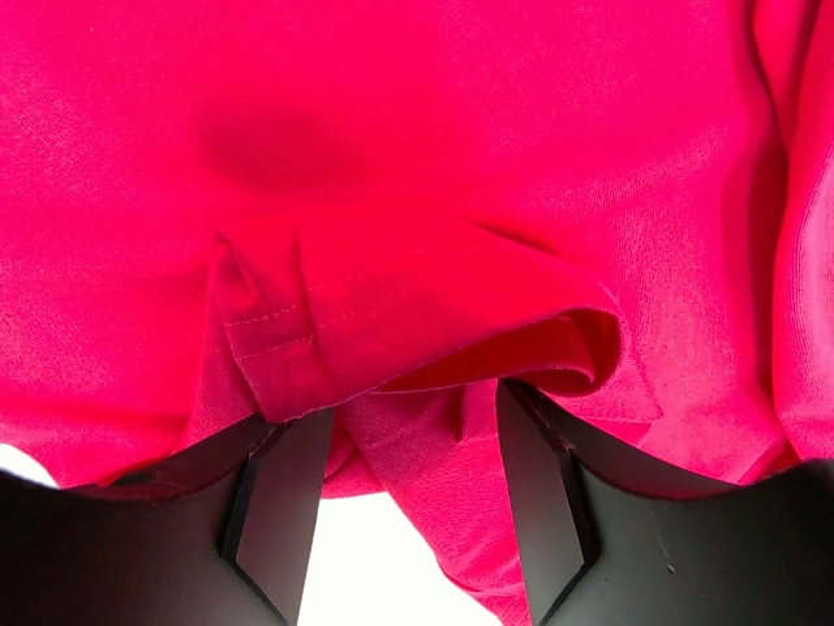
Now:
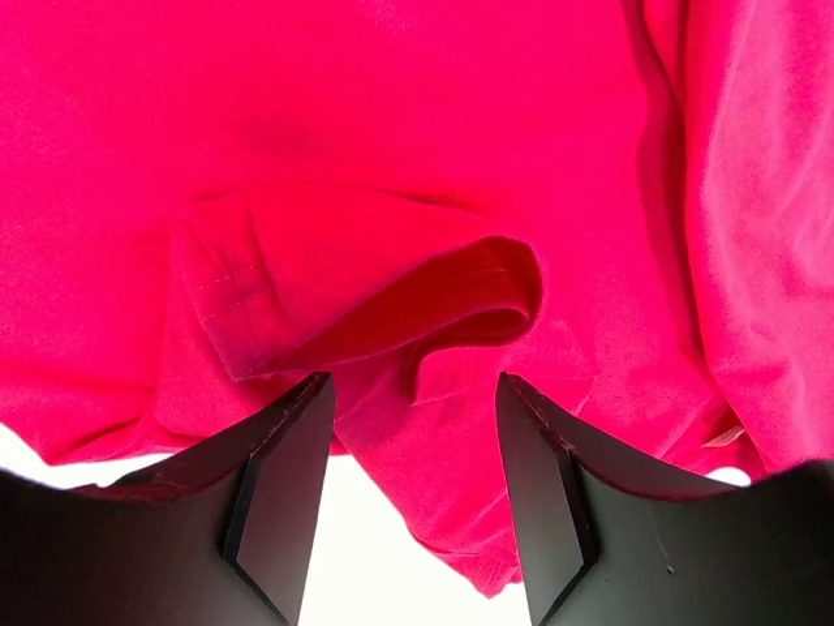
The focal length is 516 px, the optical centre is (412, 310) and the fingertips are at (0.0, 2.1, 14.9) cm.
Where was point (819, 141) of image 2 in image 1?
out of view
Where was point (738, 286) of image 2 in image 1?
[826, 331]
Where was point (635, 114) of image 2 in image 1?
[729, 137]
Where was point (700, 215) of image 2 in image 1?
[796, 256]
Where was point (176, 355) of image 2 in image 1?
[210, 390]
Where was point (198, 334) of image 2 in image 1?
[234, 372]
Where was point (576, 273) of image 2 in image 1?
[644, 308]
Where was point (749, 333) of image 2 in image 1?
[832, 382]
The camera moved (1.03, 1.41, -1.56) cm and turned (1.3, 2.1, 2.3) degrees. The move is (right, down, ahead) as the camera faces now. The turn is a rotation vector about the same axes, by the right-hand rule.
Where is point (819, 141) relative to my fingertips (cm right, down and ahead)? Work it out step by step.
Same point in image 1: out of view, so can't triangulate
Estimated depth ≈ 17.9 cm
Right of the camera ≈ 14.3 cm
Down from the camera ≈ -6.0 cm
Offset = (right, down, depth) - fingertips = (14.3, -6.0, 17.9) - (0.0, 2.1, 14.9) = (14.3, -8.1, 3.0) cm
If I closed now, would that point be between the fingertips? no
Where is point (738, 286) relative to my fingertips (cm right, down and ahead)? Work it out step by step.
Same point in image 1: (826, 331)
Lens distortion: small
Corrected for the turn = (826, 331) rotated by (-1.3, -2.1, -2.3) degrees = (797, 326)
Parallax in x = 797 - 738 = 59 px
Pixels from centre = 797 - 412 = 385 px
Depth = (focal length × move right - pixels from centre × move ahead) / parallax = (516 × 1.03 - 385 × (-1.56)) / 59 = (531.48 - (-600.6)) / 59 = 1132.08 / 59 = 19.2 cm
Right of the camera ≈ 12.3 cm
Down from the camera ≈ -0.9 cm
Offset = (right, down, depth) - fingertips = (12.3, -0.9, 19.2) - (0.0, 2.1, 14.9) = (12.3, -3.0, 4.3) cm
If I closed now, would that point be between the fingertips? no
